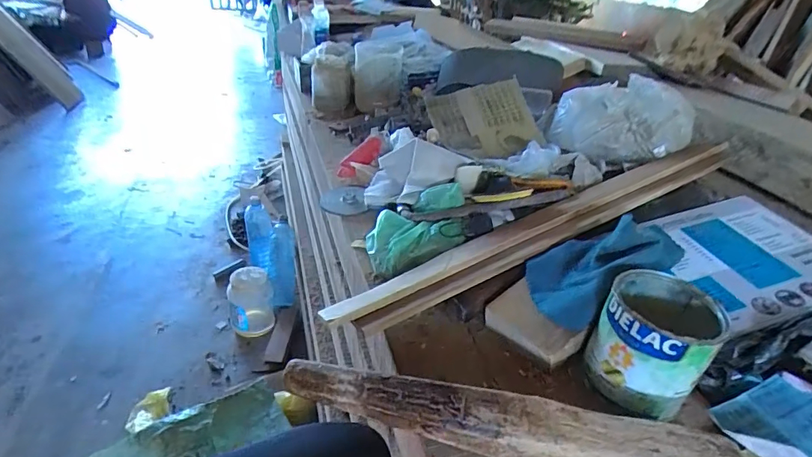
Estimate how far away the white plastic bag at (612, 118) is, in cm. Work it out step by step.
Edge pixels: (552, 118), (695, 118)
Actual span ≈ 27.5 cm
Apparent span = 695 - 552 = 143 px
Focal length ≈ 450 px
Distance from the camera = focal length · actual span / apparent span = 450 · 27.5 / 143 = 86.5 cm
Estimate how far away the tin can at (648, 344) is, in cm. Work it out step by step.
Edge pixels: (689, 282), (610, 400)
Actual span ≈ 13.8 cm
Apparent span = √((689 - 610)² + (400 - 282)²) = 142 px
Distance from the camera = focal length · actual span / apparent span = 450 · 13.8 / 142 = 43.7 cm
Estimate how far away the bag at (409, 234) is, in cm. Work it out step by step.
Edge pixels: (365, 249), (464, 202)
Actual span ≈ 15.4 cm
Apparent span = √((464 - 365)² + (249 - 202)²) = 110 px
Distance from the camera = focal length · actual span / apparent span = 450 · 15.4 / 110 = 63.0 cm
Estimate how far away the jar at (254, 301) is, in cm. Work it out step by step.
Edge pixels: (245, 266), (255, 337)
Actual span ≈ 21.2 cm
Apparent span = √((255 - 245)² + (337 - 266)²) = 72 px
Distance from the camera = focal length · actual span / apparent span = 450 · 21.2 / 72 = 132.5 cm
